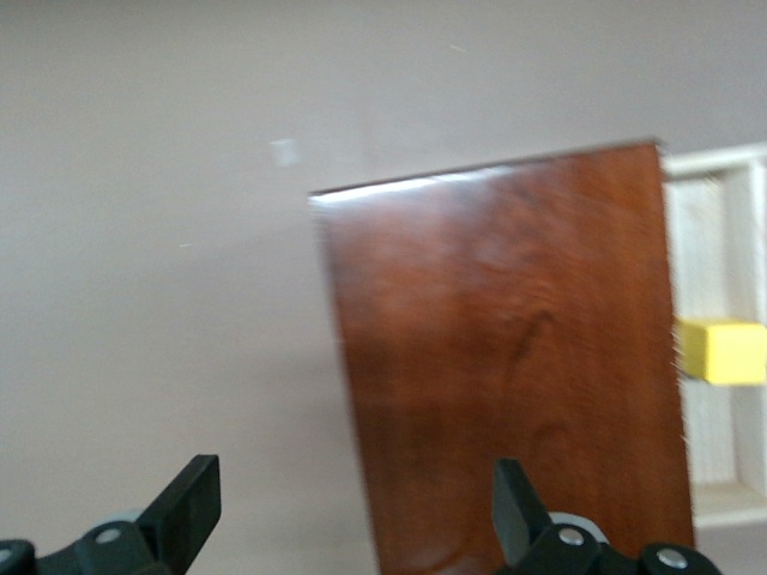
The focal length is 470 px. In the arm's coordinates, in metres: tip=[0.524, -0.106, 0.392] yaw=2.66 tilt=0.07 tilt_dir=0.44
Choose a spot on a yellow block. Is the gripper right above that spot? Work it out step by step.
Yellow block: at (723, 350)
Spot straight below the gripper: (384, 340)
Offset right in the picture ≈ 0.277 m
Offset up in the picture ≈ -0.023 m
Picture right, in the arm's axes = (cos(yaw), sin(yaw)) = (cos(2.66), sin(2.66)) = (-0.886, 0.463)
Picture up, in the arm's axes = (-sin(yaw), cos(yaw)) = (-0.463, -0.886)
Move = offset right * picture right + offset up * picture up = 0.277 * (-0.886, 0.463) + (-0.023) * (-0.463, -0.886) = (-0.235, 0.149) m
Goal = tip + move = (0.524, -0.106) + (-0.235, 0.149) = (0.289, 0.043) m
Distance to move = sqrt((-0.235)^2 + 0.149^2) = 0.278 m
Lined up (within 0.02 m)? 0.278 >= 0.02, so no
